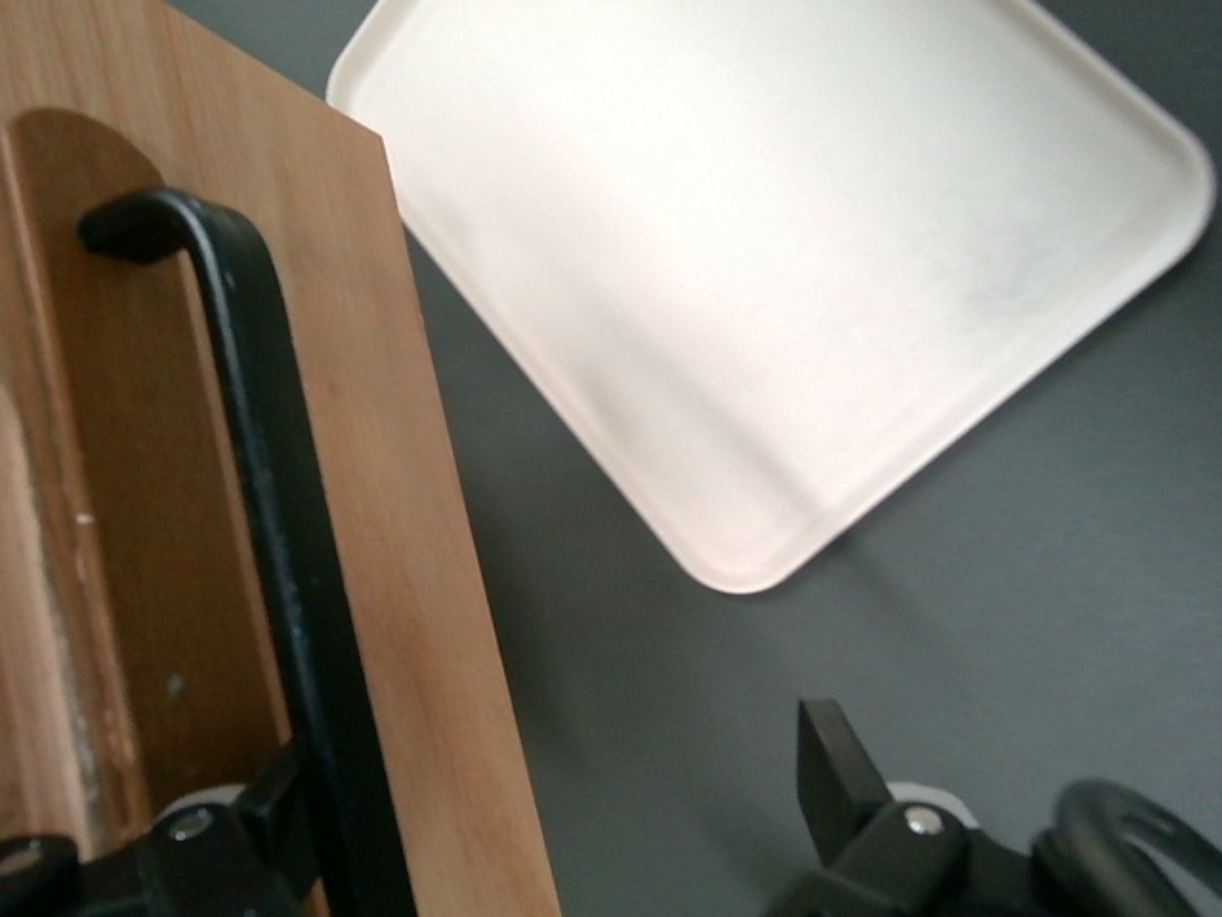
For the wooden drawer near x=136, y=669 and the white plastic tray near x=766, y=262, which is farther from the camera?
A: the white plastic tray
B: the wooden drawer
A
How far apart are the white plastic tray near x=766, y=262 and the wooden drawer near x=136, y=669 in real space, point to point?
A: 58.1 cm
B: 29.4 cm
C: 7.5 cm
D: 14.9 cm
B
